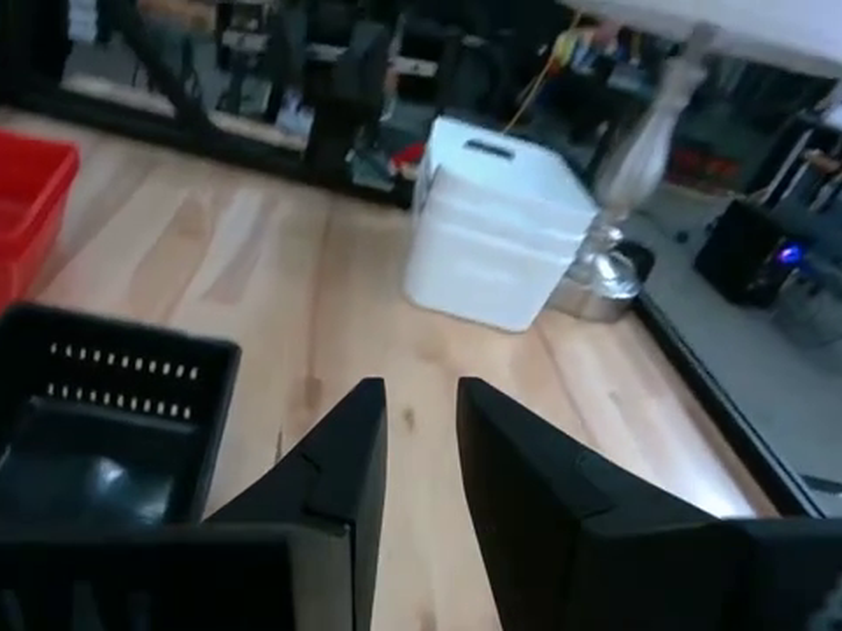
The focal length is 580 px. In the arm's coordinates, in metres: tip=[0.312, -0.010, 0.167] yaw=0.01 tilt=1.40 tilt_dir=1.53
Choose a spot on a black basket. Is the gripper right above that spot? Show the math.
Black basket: pixel (58, 435)
Where the gripper would land: below the picture
Gap right in the picture ~ -0.126 m
Gap up in the picture ~ 0.123 m
Picture right, in the arm's axes = (cos(yaw), sin(yaw)) = (cos(0.01), sin(0.01)) = (1.000, 0.010)
Picture up, in the arm's axes = (-sin(yaw), cos(yaw)) = (-0.010, 1.000)
Move = gap right * picture right + gap up * picture up = -0.126 * (1.000, 0.010) + 0.123 * (-0.010, 1.000) = (-0.127, 0.122) m
Goal = tip + move = (0.312, -0.010) + (-0.127, 0.122) = (0.185, 0.112) m
Distance to move = sqrt((-0.127)**2 + 0.122**2) = 0.176 m
Lined up (within 0.02 m)? 0.176 >= 0.02, so no
